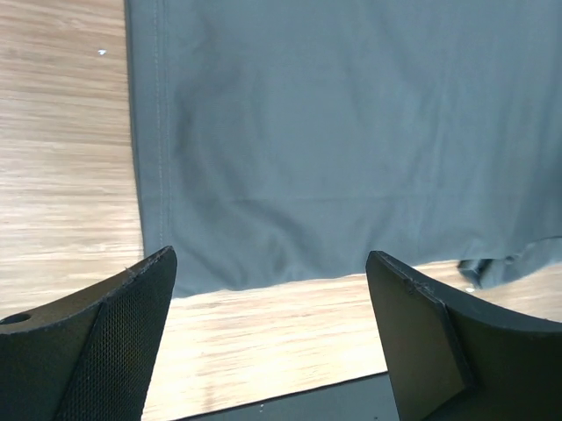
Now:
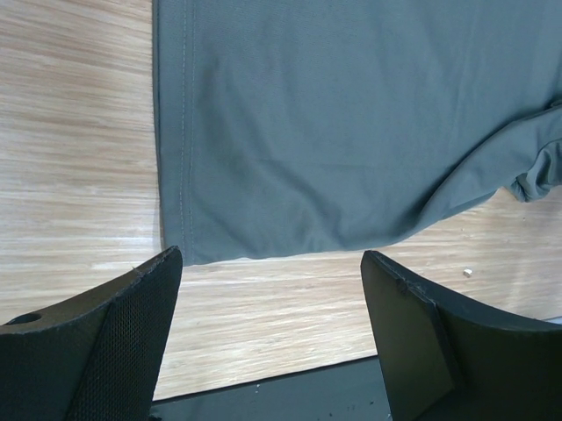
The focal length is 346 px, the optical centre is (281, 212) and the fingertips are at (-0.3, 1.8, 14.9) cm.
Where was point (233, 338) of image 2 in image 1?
[235, 365]
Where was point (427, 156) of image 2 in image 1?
[409, 185]
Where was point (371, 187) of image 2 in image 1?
[351, 218]
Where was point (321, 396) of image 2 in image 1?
[326, 412]
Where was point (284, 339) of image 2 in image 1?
[284, 363]
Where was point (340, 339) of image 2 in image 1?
[340, 360]
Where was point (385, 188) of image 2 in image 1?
[366, 218]
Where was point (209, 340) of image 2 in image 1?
[213, 367]
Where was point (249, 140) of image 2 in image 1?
[225, 184]
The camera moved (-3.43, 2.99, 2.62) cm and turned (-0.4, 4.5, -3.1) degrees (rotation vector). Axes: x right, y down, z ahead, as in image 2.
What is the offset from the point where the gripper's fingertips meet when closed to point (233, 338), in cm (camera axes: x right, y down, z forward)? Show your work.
Same point in image 1: (235, 365)
Lens distortion: small
Without the rotation = (235, 365) rotated by (0.4, -4.5, 3.1) degrees = (199, 361)
Parallax in x = 199 - 233 = -34 px
Pixels from centre = 199 - 281 = -82 px
Depth = (focal length * move right - pixels from centre * move ahead) / parallax = (346 * (-3.43) - (-82) * 2.62) / (-34) = (-1186.78 - (-214.84)) / (-34) = -971.94 / (-34) = 28.6 cm
Right of the camera ≈ -4.1 cm
Down from the camera ≈ 10.6 cm
Offset = (right, down, depth) - fingertips = (-4.1, 10.6, 28.6) - (-0.3, 1.8, 14.9) = (-3.8, 8.8, 13.7) cm
Between the fingers? no
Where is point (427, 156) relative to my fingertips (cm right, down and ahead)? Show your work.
Same point in image 1: (409, 185)
Lens distortion: small
Without the rotation = (409, 185) rotated by (0.4, -4.5, 3.1) degrees = (380, 189)
Parallax in x = 380 - 427 = -47 px
Pixels from centre = 380 - 281 = 99 px
Depth = (focal length * move right - pixels from centre * move ahead) / parallax = (346 * (-3.43) - 99 * 2.62) / (-47) = (-1186.78 - 259.38) / (-47) = -1446.16 / (-47) = 30.8 cm
Right of the camera = (x - centre x) * depth / focal length = (427 - 281) * 30.8 / 346 = 13.0 cm
Down from the camera = (y - centre y) * depth / focal length = (156 - 212) * 30.8 / 346 = -5.0 cm
Offset = (right, down, depth) - fingertips = (13.0, -5.0, 30.8) - (-0.3, 1.8, 14.9) = (13.3, -6.8, 15.9) cm
Between the fingers? no
